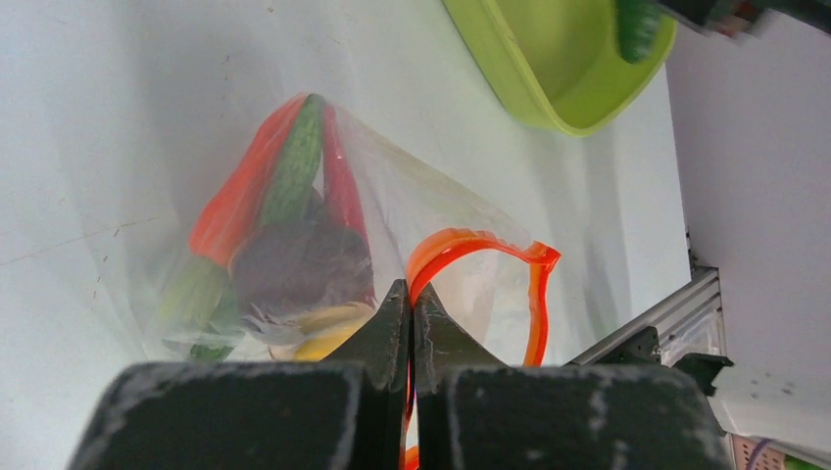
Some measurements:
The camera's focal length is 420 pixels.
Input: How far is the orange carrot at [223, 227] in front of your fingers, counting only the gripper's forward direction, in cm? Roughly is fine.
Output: 14 cm.
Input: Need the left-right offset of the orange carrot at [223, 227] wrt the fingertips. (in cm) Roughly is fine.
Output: Left: 15 cm.
